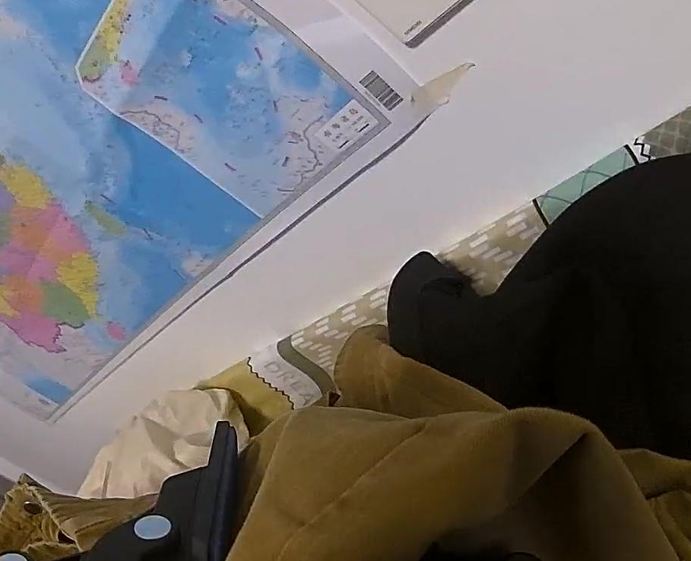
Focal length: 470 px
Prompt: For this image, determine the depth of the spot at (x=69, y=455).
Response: About 930 mm.

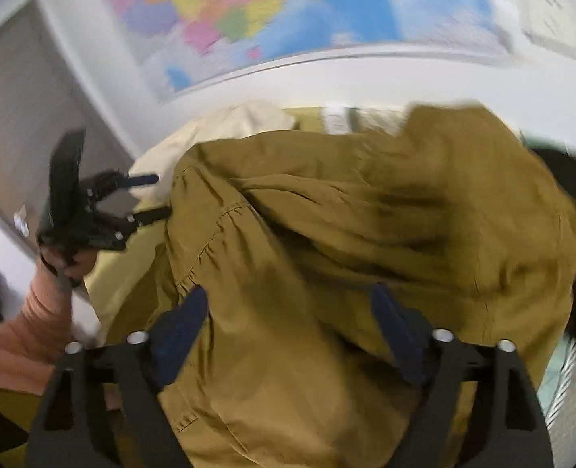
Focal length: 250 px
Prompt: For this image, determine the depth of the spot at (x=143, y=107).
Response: About 739 mm.

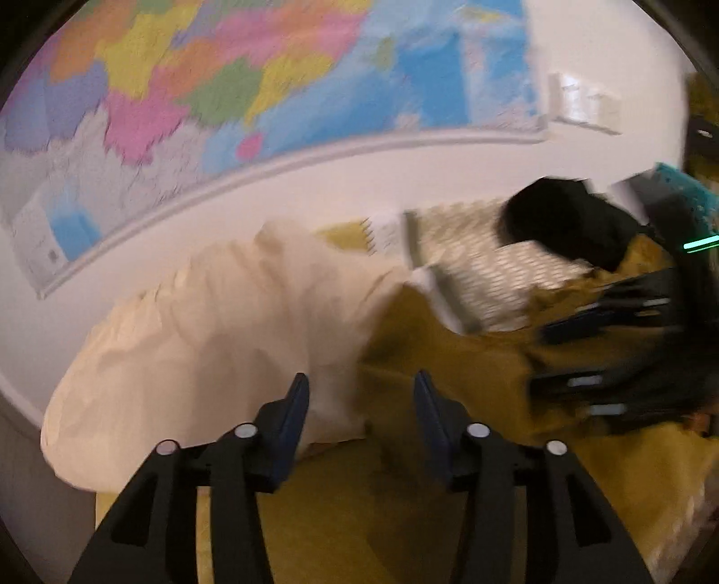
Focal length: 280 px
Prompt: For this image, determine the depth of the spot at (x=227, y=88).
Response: About 187 mm.

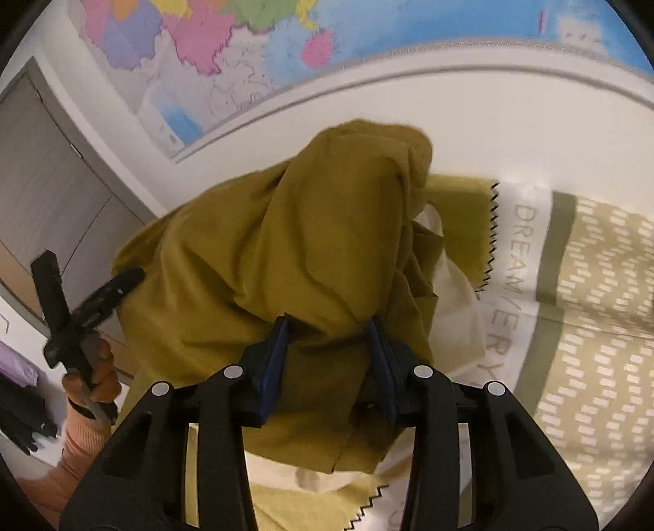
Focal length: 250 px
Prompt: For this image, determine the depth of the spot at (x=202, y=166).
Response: About 411 mm.

